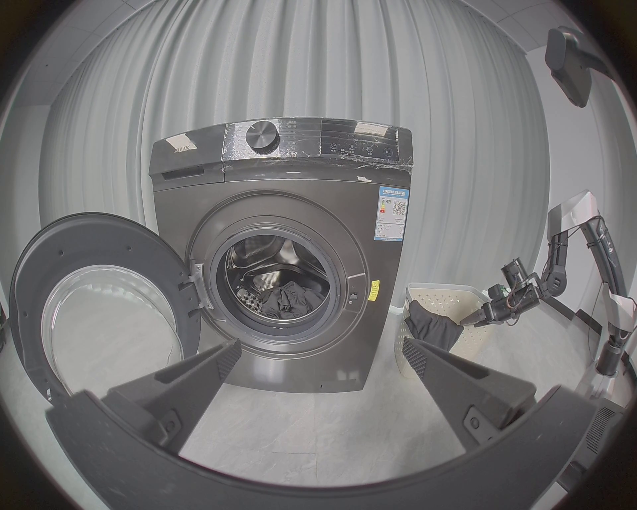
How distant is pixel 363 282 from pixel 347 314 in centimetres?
9.6

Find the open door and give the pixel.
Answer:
(100, 299)

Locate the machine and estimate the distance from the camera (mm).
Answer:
(285,200), 330 mm

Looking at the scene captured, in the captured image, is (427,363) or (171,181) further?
(171,181)

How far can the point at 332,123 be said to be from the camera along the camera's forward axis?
0.913ft

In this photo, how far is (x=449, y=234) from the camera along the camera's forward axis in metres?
0.94

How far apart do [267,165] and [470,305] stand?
3.224ft

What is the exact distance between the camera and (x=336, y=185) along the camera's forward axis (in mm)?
314

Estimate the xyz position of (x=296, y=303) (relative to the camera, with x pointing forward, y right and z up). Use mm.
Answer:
(585, -74, -172)

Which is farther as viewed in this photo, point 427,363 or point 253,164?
point 253,164

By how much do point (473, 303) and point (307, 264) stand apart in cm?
79.7

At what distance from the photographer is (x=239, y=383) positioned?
52.9 cm

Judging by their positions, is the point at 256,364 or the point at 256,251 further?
the point at 256,251

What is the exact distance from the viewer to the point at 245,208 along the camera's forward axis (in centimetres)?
33.6

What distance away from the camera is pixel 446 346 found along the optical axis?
0.44 metres

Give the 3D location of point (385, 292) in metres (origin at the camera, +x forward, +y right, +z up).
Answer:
(0.397, 0.163, -0.093)

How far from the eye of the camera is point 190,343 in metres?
0.34

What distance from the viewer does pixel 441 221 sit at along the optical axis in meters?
0.88

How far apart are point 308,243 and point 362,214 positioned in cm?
12.4
